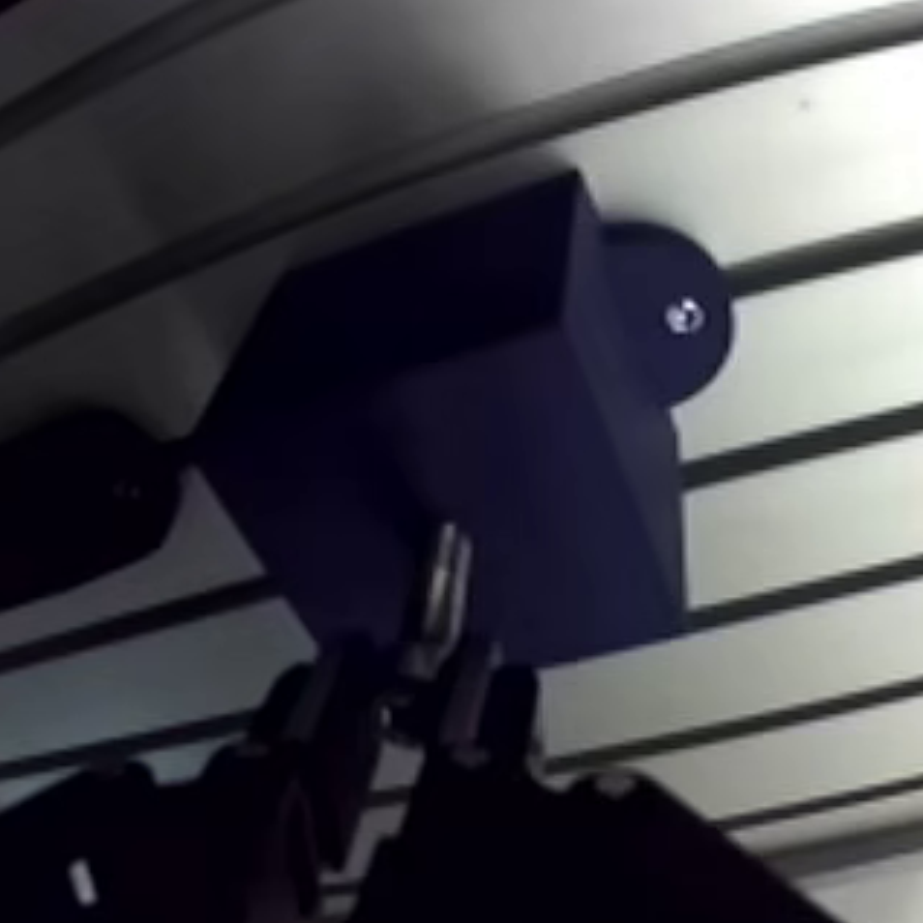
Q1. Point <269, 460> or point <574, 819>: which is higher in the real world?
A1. Point <574, 819>

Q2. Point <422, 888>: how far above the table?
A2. 172 mm

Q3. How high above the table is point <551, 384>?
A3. 70 mm

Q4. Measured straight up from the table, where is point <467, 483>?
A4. 70 mm

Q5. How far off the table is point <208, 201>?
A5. 0 mm

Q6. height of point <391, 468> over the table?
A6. 70 mm

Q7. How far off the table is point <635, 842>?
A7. 161 mm

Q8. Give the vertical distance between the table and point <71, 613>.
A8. 0 mm

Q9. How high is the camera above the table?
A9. 229 mm

